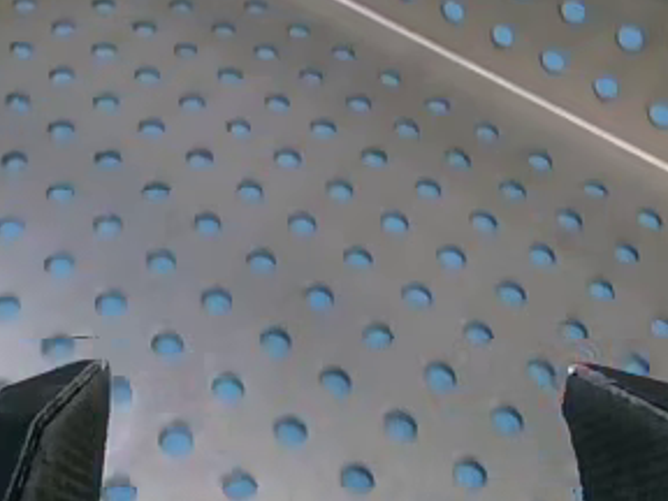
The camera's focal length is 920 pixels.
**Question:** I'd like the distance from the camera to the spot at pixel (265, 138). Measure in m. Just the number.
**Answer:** 0.218

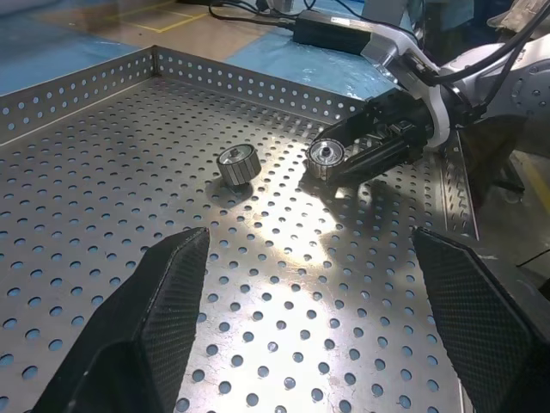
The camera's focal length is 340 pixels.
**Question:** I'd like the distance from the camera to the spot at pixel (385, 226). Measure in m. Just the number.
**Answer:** 0.280

